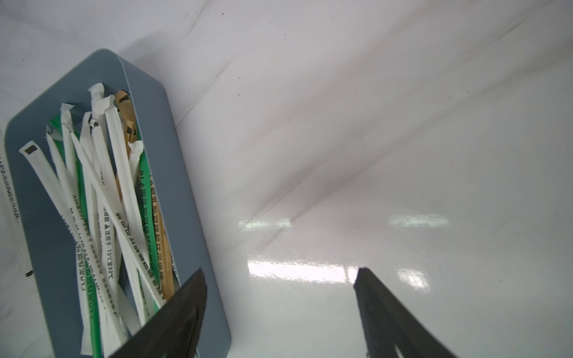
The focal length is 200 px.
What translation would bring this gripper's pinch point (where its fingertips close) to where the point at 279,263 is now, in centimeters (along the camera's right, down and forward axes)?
(-0.1, 1.6, 6.6)

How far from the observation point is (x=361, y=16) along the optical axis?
133mm

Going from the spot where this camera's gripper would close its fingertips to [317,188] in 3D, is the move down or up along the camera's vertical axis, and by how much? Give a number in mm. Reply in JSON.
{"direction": "up", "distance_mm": 41}

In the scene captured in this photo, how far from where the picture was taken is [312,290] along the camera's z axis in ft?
0.505

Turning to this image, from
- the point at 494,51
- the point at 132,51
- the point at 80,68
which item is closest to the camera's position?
the point at 494,51

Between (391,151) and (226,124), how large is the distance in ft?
0.416

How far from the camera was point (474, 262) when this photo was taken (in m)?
0.121

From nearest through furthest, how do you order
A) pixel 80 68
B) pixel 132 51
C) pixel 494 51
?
pixel 494 51 → pixel 80 68 → pixel 132 51

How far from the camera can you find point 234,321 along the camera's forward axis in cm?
17.7

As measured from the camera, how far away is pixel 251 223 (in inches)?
6.57

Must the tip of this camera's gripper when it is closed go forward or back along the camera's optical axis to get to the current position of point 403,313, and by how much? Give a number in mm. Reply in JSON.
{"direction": "back", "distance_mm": 25}

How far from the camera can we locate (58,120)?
20.3 cm

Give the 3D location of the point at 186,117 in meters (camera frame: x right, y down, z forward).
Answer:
(-0.086, -0.048, 0.181)

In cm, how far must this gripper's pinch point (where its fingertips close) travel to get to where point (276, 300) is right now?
8.2

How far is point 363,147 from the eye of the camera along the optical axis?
0.137 metres

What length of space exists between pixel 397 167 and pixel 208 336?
0.591ft

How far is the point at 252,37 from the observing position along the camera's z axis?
0.158 m

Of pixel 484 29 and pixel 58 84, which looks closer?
pixel 484 29

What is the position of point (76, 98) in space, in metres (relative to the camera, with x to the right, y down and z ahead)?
(-0.193, -0.067, 0.189)

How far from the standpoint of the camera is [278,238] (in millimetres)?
160

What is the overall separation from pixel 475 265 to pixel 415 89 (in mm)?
106

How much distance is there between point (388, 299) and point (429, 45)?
137 mm

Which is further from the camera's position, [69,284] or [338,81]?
[69,284]

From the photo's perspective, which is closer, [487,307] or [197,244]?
[487,307]

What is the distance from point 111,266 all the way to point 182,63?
0.183 metres

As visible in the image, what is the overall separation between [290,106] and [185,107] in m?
0.099

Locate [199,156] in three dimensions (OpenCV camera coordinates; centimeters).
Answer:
(-7.3, -1.5, 17.9)
